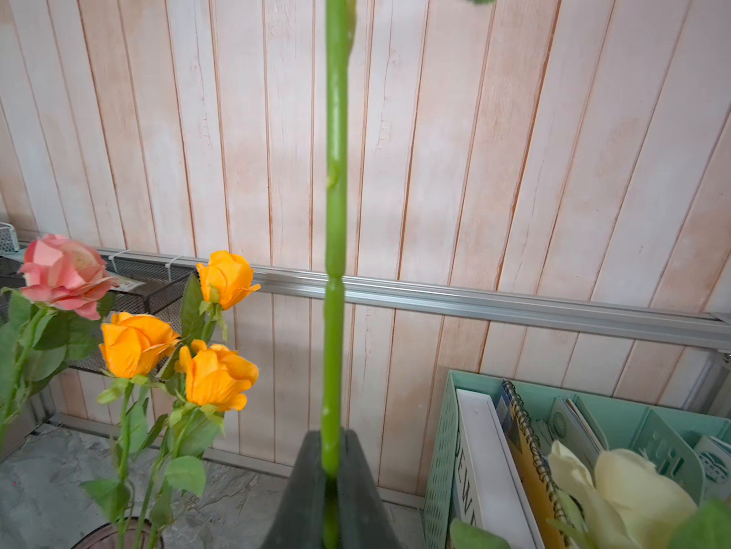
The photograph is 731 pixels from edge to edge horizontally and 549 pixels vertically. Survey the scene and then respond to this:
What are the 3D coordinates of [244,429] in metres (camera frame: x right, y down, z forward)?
(-0.260, 0.307, 0.632)

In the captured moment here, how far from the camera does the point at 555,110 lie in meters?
0.397

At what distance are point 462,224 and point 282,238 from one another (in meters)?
0.284

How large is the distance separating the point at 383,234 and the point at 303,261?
0.142 meters

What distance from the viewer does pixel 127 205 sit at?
50.5 centimetres

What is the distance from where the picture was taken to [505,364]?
20.22 inches

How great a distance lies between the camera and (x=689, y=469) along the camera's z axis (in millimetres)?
412

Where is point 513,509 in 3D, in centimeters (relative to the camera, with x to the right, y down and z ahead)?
(13.4, 20.1, 30.1)

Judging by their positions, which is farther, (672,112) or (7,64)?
(7,64)

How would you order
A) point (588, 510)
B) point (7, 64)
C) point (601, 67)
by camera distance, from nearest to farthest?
point (588, 510) < point (601, 67) < point (7, 64)

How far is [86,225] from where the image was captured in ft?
1.701

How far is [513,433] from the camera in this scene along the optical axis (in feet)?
1.286

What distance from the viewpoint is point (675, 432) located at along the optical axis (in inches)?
17.09

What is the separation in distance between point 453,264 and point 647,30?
30.9 cm

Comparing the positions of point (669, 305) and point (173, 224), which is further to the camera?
point (173, 224)

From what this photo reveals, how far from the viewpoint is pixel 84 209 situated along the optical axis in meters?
0.509

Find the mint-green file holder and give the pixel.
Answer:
(439, 451)

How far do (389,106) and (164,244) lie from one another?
0.442 m
